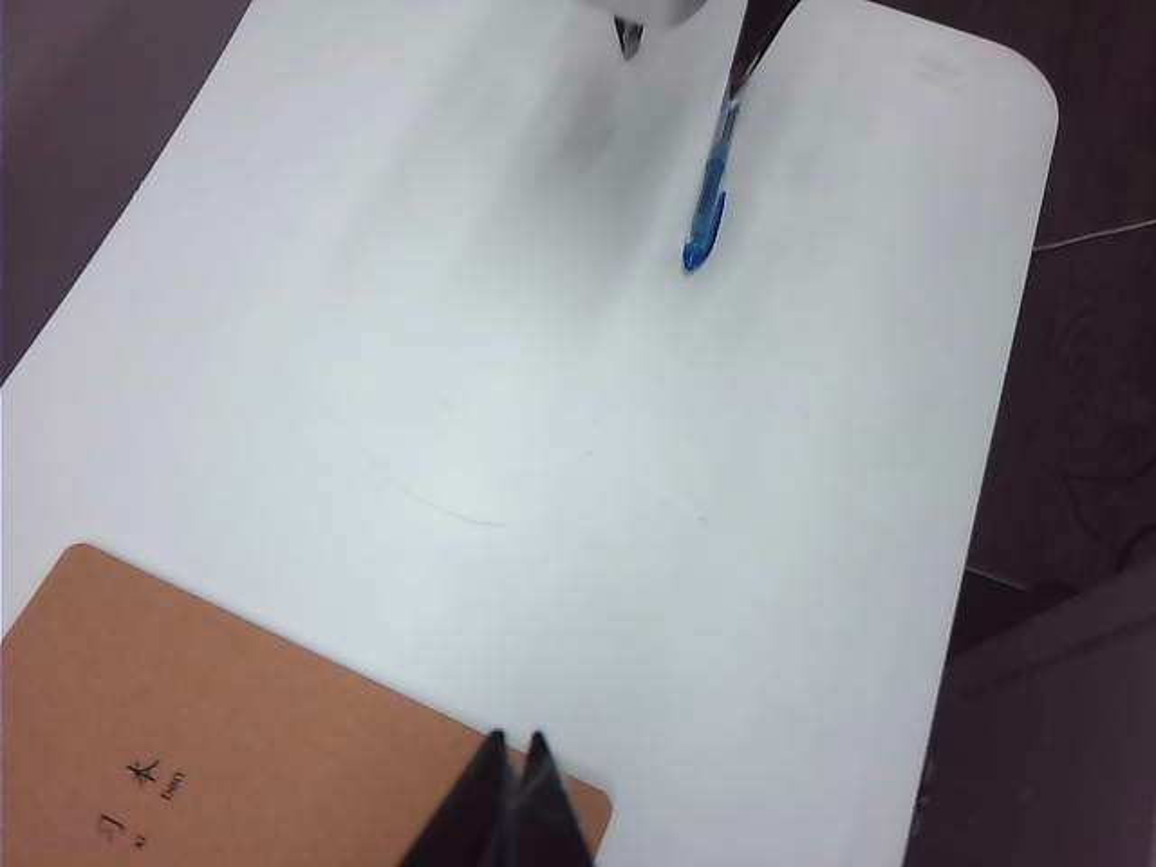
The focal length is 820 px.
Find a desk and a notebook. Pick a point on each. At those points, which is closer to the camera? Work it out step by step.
Desk: pixel (540, 416), depth ≈ 38.6 cm
Notebook: pixel (215, 725), depth ≈ 33.0 cm
Compare the depths: 33.0 < 38.6
Closer: notebook
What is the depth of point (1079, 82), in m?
1.46
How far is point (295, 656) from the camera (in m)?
0.34
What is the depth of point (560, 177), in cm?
43.6
